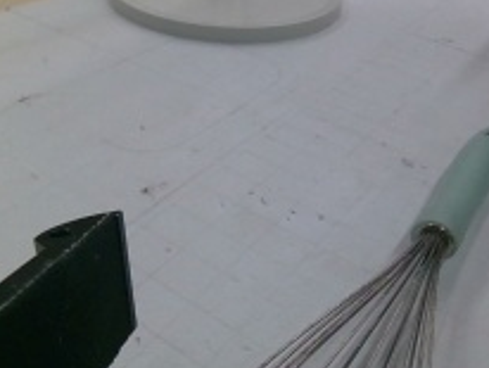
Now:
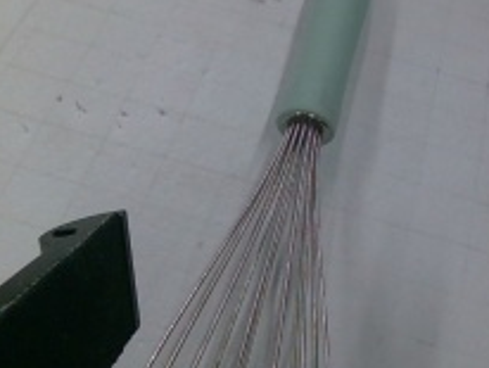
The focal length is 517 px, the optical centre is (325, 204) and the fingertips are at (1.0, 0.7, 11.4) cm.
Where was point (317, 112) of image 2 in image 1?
[447, 227]
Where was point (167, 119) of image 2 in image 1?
[324, 222]
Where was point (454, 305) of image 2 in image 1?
out of view
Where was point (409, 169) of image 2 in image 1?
out of view
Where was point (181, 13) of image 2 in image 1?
[350, 161]
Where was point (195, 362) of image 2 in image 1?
out of view
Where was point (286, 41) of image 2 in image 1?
[426, 193]
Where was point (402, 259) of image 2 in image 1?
out of view
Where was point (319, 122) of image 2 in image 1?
[447, 235]
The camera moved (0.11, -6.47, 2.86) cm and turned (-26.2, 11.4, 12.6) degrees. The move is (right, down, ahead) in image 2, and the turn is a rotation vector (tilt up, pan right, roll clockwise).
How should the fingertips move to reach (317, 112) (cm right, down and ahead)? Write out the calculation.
In image 1: (447, 227)
Lens distortion: small
Without the rotation = (447, 227) rotated by (26.2, -11.4, -12.6) degrees = (322, -37)
Shift in y = -37 - 112 = -149 px
Pixels from centre = -37 - 204 = -241 px
Depth = (focal length · move down - pixels from centre · move ahead) / shift = (517 · (-6.47) - (-241) · 2.86) / (-149) = (-3344.99 - (-689.26)) / (-149) = -2655.73 / (-149) = 17.8 cm
Right of the camera = (x - centre x) · depth / focal length = (317 - 325) · 17.8 / 517 = -0.3 cm
Down from the camera = (y - centre y) · depth / focal length = (112 - 204) · 17.8 / 517 = -3.2 cm
From the fingertips = (right, down, depth) - fingertips = (-0.3, -3.2, 17.8) - (1.0, 0.7, 11.4) = (-1.3, -3.9, 6.4) cm
Between the fingers? no
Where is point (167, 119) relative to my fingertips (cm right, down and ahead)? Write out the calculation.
In image 1: (324, 222)
Lens distortion: small
Without the rotation = (324, 222) rotated by (26.2, -11.4, -12.6) degrees = (189, -17)
Shift in y = -17 - 119 = -136 px
Pixels from centre = -17 - 204 = -221 px
Depth = (focal length · move down - pixels from centre · move ahead) / shift = (517 · (-6.47) - (-221) · 2.86) / (-136) = (-3344.99 - (-632.06)) / (-136) = -2712.93 / (-136) = 19.9 cm
Right of the camera = (x - centre x) · depth / focal length = (167 - 325) · 19.9 / 517 = -6.1 cm
Down from the camera = (y - centre y) · depth / focal length = (119 - 204) · 19.9 / 517 = -3.3 cm
From the fingertips = (right, down, depth) - fingertips = (-6.1, -3.3, 19.9) - (1.0, 0.7, 11.4) = (-7.1, -4.0, 8.5) cm
Between the fingers? no
